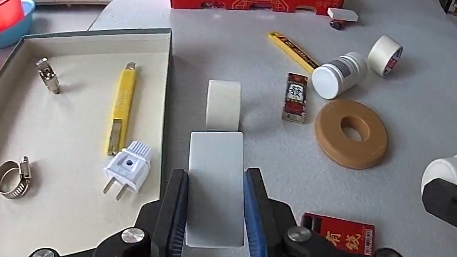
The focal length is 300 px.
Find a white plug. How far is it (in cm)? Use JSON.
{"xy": [126, 172], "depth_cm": 23.2}
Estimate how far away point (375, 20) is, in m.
0.484
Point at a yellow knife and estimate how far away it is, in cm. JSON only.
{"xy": [124, 106], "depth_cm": 29.1}
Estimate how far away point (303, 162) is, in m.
0.273
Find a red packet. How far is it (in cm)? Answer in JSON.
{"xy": [342, 238], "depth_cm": 20.9}
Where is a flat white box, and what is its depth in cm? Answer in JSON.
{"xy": [216, 184], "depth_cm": 11.7}
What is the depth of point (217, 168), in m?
0.121
